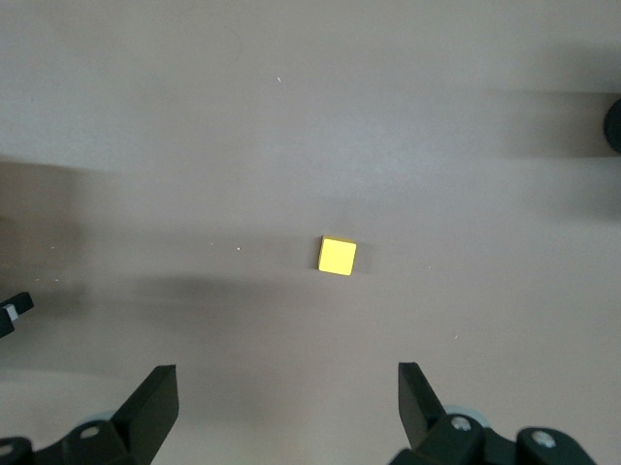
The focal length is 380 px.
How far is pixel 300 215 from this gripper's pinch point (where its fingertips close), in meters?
0.453

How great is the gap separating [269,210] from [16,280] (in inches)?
17.64

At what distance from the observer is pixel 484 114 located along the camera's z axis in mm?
580

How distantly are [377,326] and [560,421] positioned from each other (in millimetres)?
365

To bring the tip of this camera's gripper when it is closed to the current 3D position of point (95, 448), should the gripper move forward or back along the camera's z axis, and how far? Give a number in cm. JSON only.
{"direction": "back", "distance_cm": 6.7}

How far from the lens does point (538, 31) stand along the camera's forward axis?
0.561m

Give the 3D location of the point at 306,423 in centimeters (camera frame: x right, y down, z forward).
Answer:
(-1.2, 33.5, 65.8)

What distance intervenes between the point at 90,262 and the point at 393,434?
600 mm

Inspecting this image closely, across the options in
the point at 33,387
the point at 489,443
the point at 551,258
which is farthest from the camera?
the point at 33,387

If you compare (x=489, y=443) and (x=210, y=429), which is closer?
(x=489, y=443)

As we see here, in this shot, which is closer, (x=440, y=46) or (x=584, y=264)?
(x=440, y=46)

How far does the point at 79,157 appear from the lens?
1.972 ft

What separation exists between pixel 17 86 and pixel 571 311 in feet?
3.175

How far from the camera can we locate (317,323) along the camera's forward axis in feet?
2.073

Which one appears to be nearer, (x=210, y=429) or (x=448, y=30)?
(x=448, y=30)

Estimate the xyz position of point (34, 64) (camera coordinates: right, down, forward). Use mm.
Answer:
(-435, -266, 582)

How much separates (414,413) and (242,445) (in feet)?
2.120

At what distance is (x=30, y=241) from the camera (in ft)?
2.039

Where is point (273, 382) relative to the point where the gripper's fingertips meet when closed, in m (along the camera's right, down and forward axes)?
(-0.058, 0.197, 0.484)

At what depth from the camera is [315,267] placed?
0.619m

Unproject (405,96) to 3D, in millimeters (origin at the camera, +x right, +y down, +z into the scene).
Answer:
(142, -213, 578)

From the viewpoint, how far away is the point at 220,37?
571 mm

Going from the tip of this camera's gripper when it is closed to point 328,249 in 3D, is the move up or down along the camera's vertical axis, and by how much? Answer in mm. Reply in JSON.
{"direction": "up", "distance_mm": 37}

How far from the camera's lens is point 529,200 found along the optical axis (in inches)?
23.47

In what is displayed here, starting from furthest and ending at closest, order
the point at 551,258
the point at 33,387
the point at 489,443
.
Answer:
the point at 33,387 > the point at 551,258 > the point at 489,443

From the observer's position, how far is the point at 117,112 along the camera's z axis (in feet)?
1.935

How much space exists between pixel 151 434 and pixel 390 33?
602 millimetres
